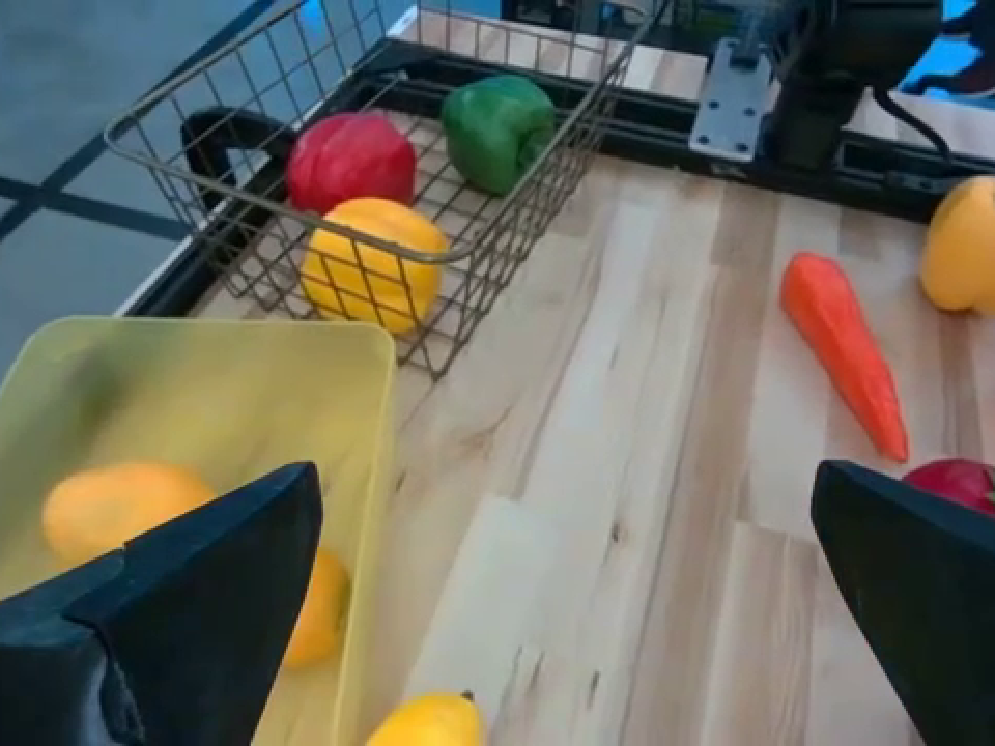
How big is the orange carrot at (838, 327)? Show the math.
Physical span ≈ 12.6 cm
Edges: (792, 258), (905, 429)
Span in the image = √((905 − 792)² + (429 − 258)²) = 205 px
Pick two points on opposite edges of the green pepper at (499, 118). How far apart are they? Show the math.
Physical span ≈ 8.0 cm
Edges: (458, 170), (529, 81)
Span in the image = √((529 − 458)² + (170 − 81)²) = 114 px
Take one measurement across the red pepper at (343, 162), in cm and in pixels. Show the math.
Physical span ≈ 8.4 cm
Edges: (287, 169), (413, 154)
Span in the image = √((413 − 287)² + (169 − 154)²) = 127 px
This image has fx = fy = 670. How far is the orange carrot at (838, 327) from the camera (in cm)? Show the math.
Depth = focal length × physical span / span in the image = 670 × 12.6 / 205 = 41.2 cm
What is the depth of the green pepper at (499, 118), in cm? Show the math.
Depth = focal length × physical span / span in the image = 670 × 8.0 / 114 = 47.0 cm
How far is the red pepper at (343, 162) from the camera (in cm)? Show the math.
Depth = focal length × physical span / span in the image = 670 × 8.4 / 127 = 44.3 cm
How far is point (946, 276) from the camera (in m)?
0.430
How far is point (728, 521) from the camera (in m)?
0.356
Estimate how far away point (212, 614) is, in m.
0.076
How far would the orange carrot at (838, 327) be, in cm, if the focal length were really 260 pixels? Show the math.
Depth = focal length × physical span / span in the image = 260 × 12.6 / 205 = 16.0 cm
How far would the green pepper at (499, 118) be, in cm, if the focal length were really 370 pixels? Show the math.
Depth = focal length × physical span / span in the image = 370 × 8.0 / 114 = 26.0 cm
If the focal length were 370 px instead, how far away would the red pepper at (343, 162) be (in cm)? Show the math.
Depth = focal length × physical span / span in the image = 370 × 8.4 / 127 = 24.5 cm
